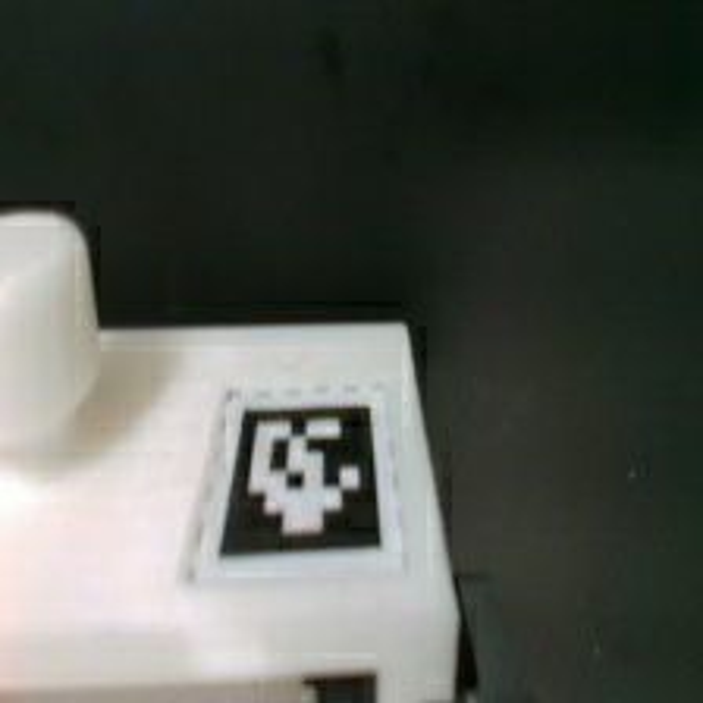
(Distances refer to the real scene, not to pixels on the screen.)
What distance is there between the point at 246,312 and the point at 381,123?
0.114 ft

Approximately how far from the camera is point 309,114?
94 millimetres

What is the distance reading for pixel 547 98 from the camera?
0.304ft

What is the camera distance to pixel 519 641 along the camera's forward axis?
0.395ft

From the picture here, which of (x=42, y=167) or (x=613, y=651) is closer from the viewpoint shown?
(x=42, y=167)

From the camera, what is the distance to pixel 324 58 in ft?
0.299

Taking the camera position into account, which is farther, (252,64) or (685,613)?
(685,613)

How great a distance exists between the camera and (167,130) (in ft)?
0.309

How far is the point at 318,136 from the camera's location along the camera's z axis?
0.310 feet

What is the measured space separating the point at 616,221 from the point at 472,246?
1.11 inches

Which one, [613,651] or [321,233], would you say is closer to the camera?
[321,233]

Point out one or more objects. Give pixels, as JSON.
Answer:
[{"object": "rounded white knob", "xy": [32, 315]}, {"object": "box", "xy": [127, 519]}]

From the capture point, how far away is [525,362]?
105mm

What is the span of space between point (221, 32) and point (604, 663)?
119mm

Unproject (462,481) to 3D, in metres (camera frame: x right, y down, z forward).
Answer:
(0.024, 0.017, 0.111)

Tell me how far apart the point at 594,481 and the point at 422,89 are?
0.063 m

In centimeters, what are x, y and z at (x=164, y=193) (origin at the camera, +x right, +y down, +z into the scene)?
(-3.7, -1.7, 9.7)

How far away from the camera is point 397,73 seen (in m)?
0.092
